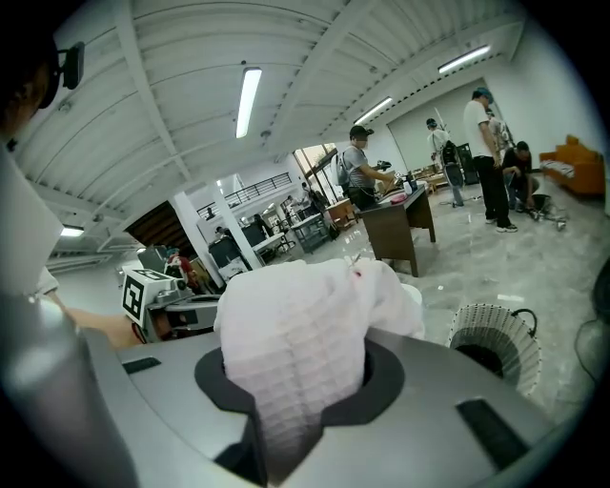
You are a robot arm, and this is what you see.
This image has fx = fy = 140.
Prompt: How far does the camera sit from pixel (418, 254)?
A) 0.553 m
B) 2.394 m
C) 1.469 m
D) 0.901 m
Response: C) 1.469 m

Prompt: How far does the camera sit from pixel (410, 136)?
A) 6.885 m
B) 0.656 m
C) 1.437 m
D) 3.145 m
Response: D) 3.145 m

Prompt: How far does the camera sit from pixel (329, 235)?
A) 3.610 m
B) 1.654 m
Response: A) 3.610 m

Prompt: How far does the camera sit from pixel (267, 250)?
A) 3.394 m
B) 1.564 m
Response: A) 3.394 m

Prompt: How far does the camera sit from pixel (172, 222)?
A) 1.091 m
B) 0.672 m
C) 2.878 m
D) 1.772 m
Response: C) 2.878 m

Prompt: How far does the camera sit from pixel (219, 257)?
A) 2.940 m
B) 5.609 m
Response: A) 2.940 m

